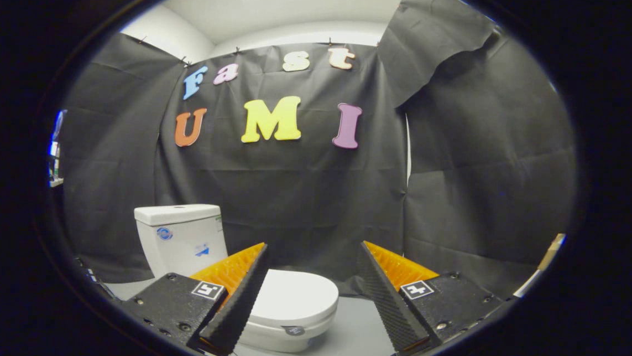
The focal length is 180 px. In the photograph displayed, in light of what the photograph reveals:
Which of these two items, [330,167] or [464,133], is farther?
[330,167]

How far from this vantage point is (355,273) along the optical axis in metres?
1.026

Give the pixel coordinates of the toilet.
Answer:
(266, 306)

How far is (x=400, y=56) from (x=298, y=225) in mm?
1388

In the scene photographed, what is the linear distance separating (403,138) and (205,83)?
5.226 ft

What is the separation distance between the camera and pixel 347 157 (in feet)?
3.440

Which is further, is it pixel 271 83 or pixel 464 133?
pixel 271 83

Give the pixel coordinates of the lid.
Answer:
[294,295]

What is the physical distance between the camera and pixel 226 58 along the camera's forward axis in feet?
3.571

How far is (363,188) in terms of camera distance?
1.019m

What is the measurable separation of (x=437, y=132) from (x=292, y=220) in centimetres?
96.6

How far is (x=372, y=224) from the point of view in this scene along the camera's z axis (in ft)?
3.246

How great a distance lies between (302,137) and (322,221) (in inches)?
23.72

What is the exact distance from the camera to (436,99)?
0.579 metres

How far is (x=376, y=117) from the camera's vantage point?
98.0cm

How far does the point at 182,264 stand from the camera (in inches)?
15.21

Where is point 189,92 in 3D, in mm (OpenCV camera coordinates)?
(-1124, -860, 1086)

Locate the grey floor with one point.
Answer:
(355, 334)

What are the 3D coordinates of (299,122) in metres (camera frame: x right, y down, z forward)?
(-0.103, -0.396, 1.053)

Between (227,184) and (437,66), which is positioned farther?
(227,184)
